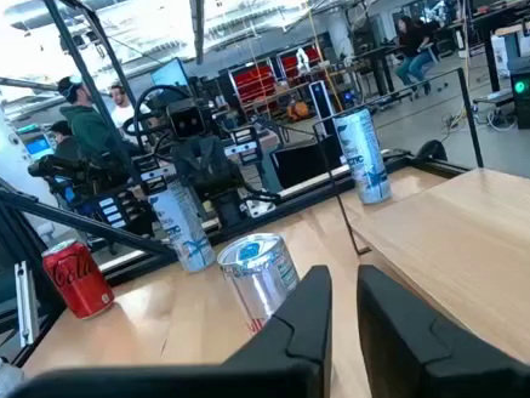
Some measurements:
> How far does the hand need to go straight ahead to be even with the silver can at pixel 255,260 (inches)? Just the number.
6.2
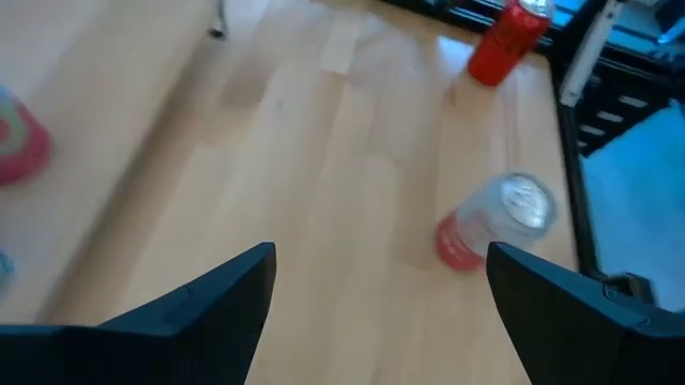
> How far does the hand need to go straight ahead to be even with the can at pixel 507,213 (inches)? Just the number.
6.4
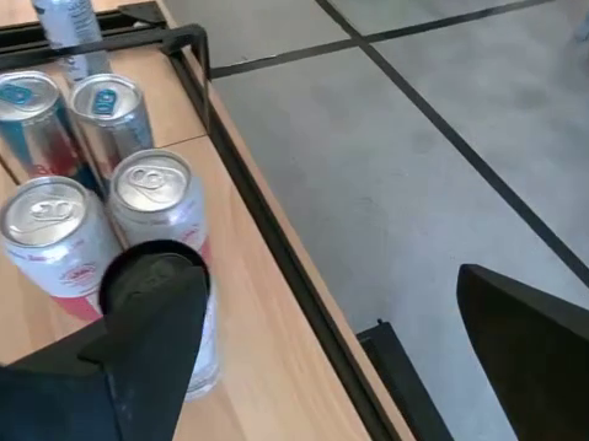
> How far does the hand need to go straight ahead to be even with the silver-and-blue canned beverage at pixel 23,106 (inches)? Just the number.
7.6
